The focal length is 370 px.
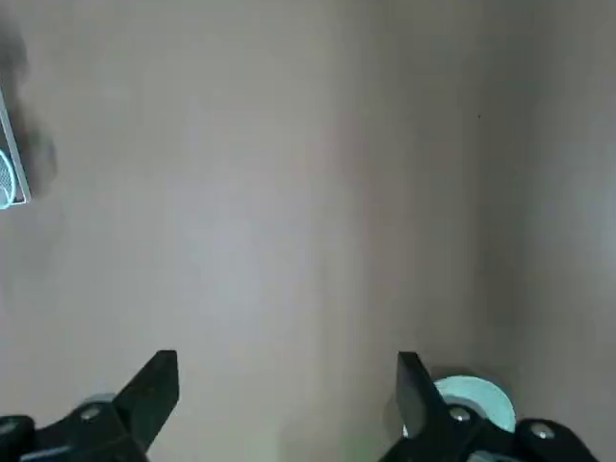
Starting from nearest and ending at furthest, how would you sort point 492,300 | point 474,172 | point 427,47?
1. point 427,47
2. point 474,172
3. point 492,300

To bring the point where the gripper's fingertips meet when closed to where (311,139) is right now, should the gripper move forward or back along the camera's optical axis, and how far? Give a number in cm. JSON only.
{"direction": "forward", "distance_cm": 42.4}

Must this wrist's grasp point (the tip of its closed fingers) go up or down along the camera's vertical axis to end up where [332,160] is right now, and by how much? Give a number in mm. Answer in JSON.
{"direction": "up", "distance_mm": 170}

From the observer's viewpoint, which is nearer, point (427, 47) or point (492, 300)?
point (427, 47)

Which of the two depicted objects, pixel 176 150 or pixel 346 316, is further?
pixel 346 316

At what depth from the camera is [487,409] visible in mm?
683

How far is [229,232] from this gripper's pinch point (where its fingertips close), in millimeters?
472

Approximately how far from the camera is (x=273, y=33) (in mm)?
548

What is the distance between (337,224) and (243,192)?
0.524ft

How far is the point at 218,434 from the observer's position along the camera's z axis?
0.687m

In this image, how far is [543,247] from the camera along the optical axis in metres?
0.621

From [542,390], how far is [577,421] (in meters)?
0.098

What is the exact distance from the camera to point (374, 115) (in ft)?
1.882

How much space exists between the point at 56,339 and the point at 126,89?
0.440m

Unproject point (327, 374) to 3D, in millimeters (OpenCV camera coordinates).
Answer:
(32, 247, 665)

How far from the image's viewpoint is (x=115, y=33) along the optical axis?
544mm

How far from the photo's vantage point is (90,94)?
1.841 feet

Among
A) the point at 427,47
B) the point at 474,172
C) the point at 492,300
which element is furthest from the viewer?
the point at 492,300

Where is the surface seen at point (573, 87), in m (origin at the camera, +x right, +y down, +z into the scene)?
(0.405, -0.230, 0.569)

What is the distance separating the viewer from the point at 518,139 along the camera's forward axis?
0.584 metres

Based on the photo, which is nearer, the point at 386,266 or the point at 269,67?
the point at 269,67

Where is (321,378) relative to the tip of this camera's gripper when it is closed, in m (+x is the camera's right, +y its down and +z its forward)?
(0.030, 0.204, 0.511)

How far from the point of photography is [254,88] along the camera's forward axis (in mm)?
563

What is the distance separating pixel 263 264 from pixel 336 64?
0.332 m

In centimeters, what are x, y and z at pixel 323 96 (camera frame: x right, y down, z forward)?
(2.2, -21.3, 56.7)

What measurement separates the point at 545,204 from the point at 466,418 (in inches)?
24.65

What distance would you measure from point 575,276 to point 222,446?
2.289ft
